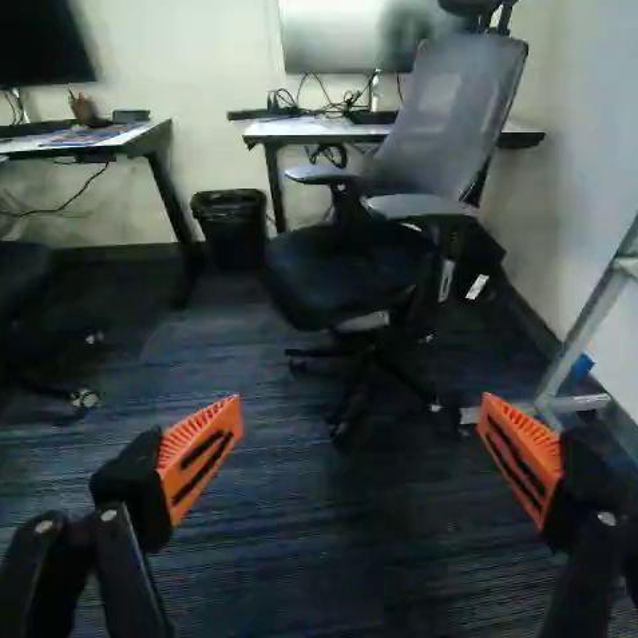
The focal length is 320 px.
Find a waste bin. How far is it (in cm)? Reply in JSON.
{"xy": [230, 236], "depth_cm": 177.5}
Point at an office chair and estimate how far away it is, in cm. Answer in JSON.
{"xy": [451, 104], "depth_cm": 77.3}
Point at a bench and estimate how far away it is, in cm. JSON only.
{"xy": [301, 130], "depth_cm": 131.1}
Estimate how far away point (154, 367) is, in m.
1.332
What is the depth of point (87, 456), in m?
1.030
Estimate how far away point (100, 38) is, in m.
1.339
